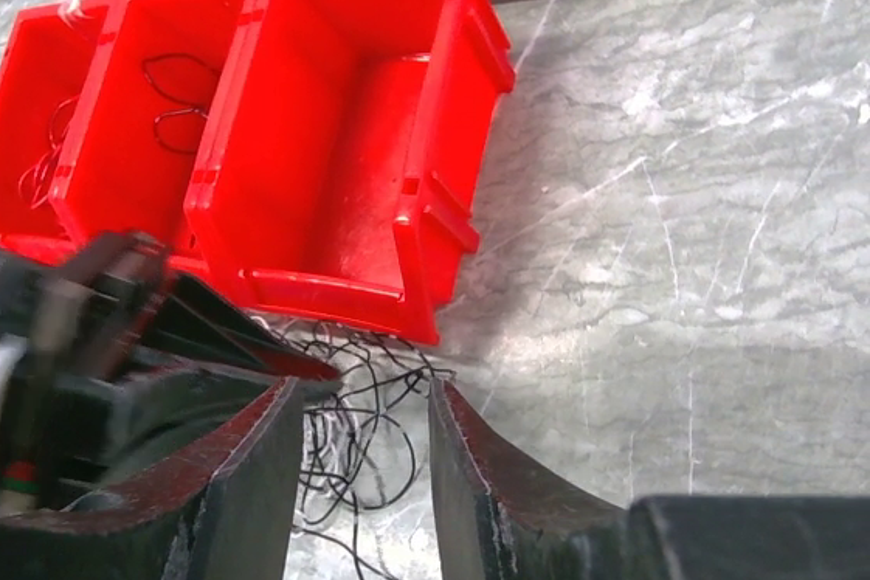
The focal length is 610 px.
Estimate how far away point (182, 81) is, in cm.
40.3
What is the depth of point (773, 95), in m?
0.261
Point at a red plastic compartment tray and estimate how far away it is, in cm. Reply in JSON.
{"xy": [348, 75], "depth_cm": 36.8}
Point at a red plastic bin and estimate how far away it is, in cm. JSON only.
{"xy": [331, 196], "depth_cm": 36.0}
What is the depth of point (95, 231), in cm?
37.2
